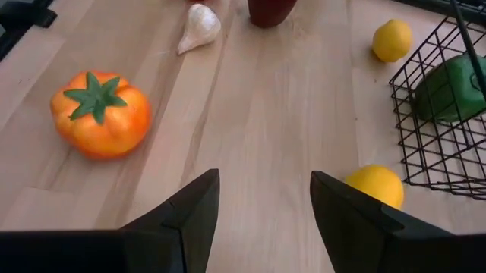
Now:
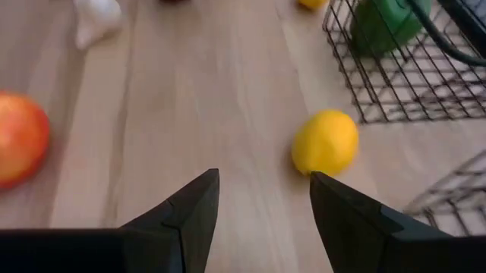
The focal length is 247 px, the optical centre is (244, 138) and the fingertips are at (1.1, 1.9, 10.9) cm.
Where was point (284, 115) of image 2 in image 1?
[336, 157]
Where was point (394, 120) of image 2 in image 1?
[438, 188]
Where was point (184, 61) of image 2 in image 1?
[261, 85]
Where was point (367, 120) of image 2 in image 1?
[411, 181]
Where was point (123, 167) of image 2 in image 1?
[195, 168]
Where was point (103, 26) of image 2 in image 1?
[203, 39]
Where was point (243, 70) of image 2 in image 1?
[309, 106]
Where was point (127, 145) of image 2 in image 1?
[201, 151]
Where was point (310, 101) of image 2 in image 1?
[362, 149]
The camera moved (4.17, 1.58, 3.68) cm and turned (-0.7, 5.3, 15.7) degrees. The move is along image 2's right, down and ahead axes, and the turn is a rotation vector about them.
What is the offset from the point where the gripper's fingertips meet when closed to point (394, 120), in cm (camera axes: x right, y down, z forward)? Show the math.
Same point in image 1: (438, 188)
Lens distortion: small, but the parallax is too slight for a reliable depth
Depth ≈ 27.8 cm
Right of the camera ≈ 17.1 cm
Down from the camera ≈ -2.1 cm
Offset = (right, down, depth) − fingertips = (17.1, -2.1, 27.8) − (1.1, 1.9, 10.9) = (16.0, -4.0, 16.9) cm
Would the fingertips close on that exact spot? no
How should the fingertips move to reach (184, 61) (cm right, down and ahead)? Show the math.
Same point in image 1: (261, 85)
Lens distortion: small
Corrected for the turn = (261, 85) rotated by (0.7, -5.3, -15.7) degrees = (223, 82)
Shift in x = 223 − 184 = 39 px
Pixels from centre = 223 − 244 = -21 px
Depth = (focal length × move right − pixels from centre × move ahead) / shift = (247 × 4.17 − (-21) × 3.68) / 39 = (1029.99 − (-77.28)) / 39 = 1107.27 / 39 = 28.4 cm
Right of the camera = (x − centre x) × depth / focal length = (184 − 244) × 28.4 / 247 = -6.9 cm
Down from the camera = (y − centre y) × depth / focal length = (61 − 138) × 28.4 / 247 = -8.9 cm
Offset = (right, down, depth) − fingertips = (-6.9, -8.9, 28.4) − (1.1, 1.9, 10.9) = (-8.0, -10.8, 17.5) cm
Would the fingertips close on that exact spot? no
